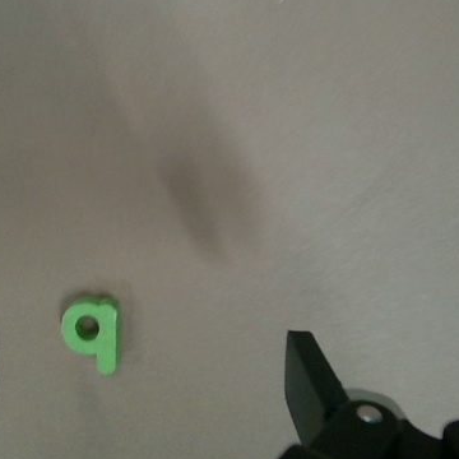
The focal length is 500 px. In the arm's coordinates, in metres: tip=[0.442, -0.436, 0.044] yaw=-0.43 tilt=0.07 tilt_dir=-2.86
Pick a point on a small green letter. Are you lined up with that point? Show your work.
Small green letter: pixel (92, 316)
Going straight down, the gripper lands at: (153, 299)
Gap right in the image ≈ -0.028 m
Gap up in the image ≈ -0.008 m
Image right, in the arm's axes = (cos(yaw), sin(yaw)) = (cos(-0.43), sin(-0.43)) = (0.909, -0.417)
Image up, in the arm's axes = (-sin(yaw), cos(yaw)) = (0.417, 0.909)
Move = gap right * image right + gap up * image up = -0.028 * (0.909, -0.417) + (-0.008) * (0.417, 0.909) = (-0.029, 0.004) m
Goal = tip + move = (0.442, -0.436) + (-0.029, 0.004) = (0.413, -0.432) m
Distance to move = sqrt((-0.029)^2 + 0.004^2) = 0.029 m
Lined up (within 0.02 m)? 0.029 >= 0.02, so no
